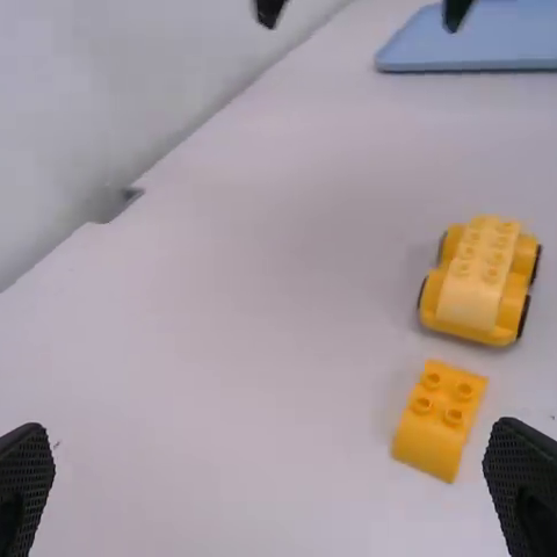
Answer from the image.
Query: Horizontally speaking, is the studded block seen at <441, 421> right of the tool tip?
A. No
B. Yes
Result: B
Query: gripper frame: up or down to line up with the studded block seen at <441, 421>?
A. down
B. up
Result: A
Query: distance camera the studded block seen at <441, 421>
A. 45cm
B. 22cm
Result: B
